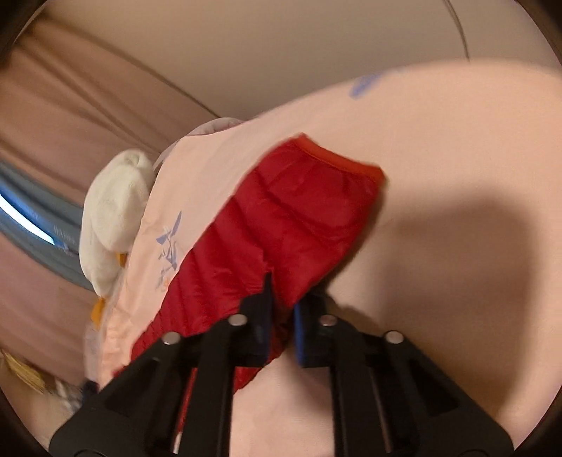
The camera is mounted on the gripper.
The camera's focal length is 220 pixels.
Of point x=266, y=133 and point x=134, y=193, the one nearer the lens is point x=266, y=133.
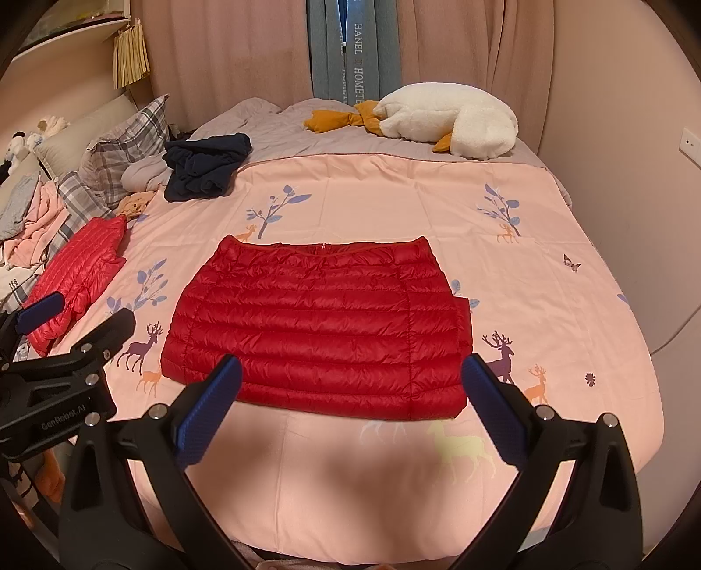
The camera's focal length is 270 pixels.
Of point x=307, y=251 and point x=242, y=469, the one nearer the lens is point x=242, y=469.
